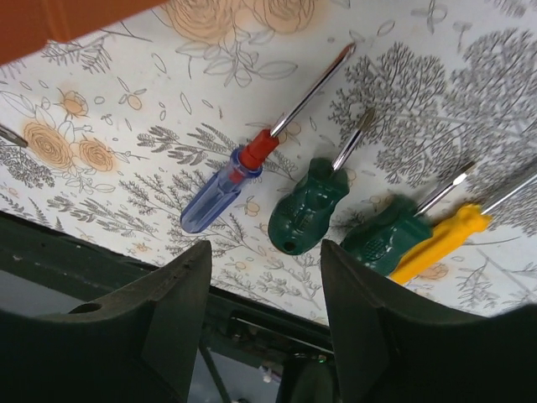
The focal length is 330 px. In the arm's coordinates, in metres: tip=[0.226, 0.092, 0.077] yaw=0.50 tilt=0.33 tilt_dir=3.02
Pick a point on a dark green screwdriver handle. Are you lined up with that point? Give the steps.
Dark green screwdriver handle: pixel (299, 222)
Where the gripper would land: (296, 170)
Gap right in the picture: about 0.009 m
Gap up in the picture: about -0.015 m
Picture right, in the arm's axes = (cos(yaw), sin(yaw)) = (cos(0.50), sin(0.50)) = (0.878, 0.479)
Picture up, in the arm's axes = (-sin(yaw), cos(yaw)) = (-0.479, 0.878)
Move = gap right * picture right + gap up * picture up = 0.009 * (0.878, 0.479) + (-0.015) * (-0.479, 0.878) = (0.015, -0.009) m
Goal = tip + move = (0.226, 0.092) + (0.015, -0.009) = (0.241, 0.083) m
Distance to move = sqrt(0.015^2 + (-0.009)^2) = 0.017 m
Lined up (within 0.02 m)? 0.017 < 0.02, so yes
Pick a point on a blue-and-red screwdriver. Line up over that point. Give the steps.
Blue-and-red screwdriver: pixel (226, 184)
Where the gripper would land: (296, 170)
Gap right in the picture: about -0.038 m
Gap up in the picture: about -0.005 m
Picture right, in the arm's axes = (cos(yaw), sin(yaw)) = (cos(0.50), sin(0.50)) = (0.878, 0.479)
Picture up, in the arm's axes = (-sin(yaw), cos(yaw)) = (-0.479, 0.878)
Move = gap right * picture right + gap up * picture up = -0.038 * (0.878, 0.479) + (-0.005) * (-0.479, 0.878) = (-0.031, -0.023) m
Goal = tip + move = (0.226, 0.092) + (-0.031, -0.023) = (0.195, 0.069) m
Distance to move = sqrt((-0.031)^2 + (-0.023)^2) = 0.039 m
Lined up already (within 0.02 m)? 0.039 >= 0.02, so no
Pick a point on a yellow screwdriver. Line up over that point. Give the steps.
Yellow screwdriver: pixel (450, 234)
Where the gripper would land: (296, 170)
Gap right in the picture: about 0.090 m
Gap up in the picture: about -0.018 m
Picture right, in the arm's axes = (cos(yaw), sin(yaw)) = (cos(0.50), sin(0.50)) = (0.878, 0.479)
Picture up, in the arm's axes = (-sin(yaw), cos(yaw)) = (-0.479, 0.878)
Move = gap right * picture right + gap up * picture up = 0.090 * (0.878, 0.479) + (-0.018) * (-0.479, 0.878) = (0.088, 0.027) m
Goal = tip + move = (0.226, 0.092) + (0.088, 0.027) = (0.314, 0.119) m
Distance to move = sqrt(0.088^2 + 0.027^2) = 0.092 m
Lined up already (within 0.02 m)? 0.092 >= 0.02, so no
